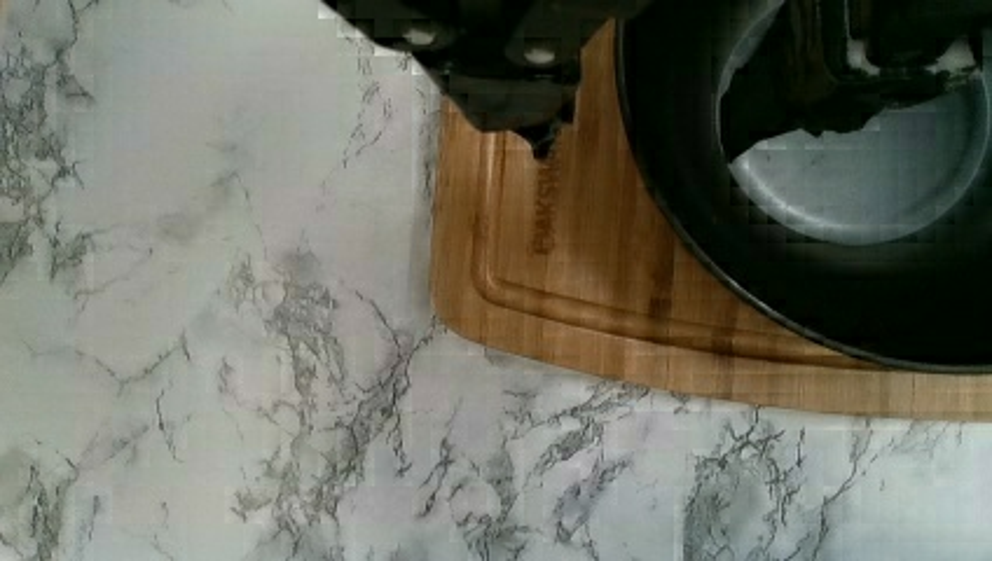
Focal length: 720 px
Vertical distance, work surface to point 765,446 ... 0 millimetres
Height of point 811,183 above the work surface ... 19 millimetres
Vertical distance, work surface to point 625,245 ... 19 millimetres
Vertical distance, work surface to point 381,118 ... 0 millimetres
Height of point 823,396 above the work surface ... 18 millimetres
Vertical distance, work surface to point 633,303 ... 18 millimetres
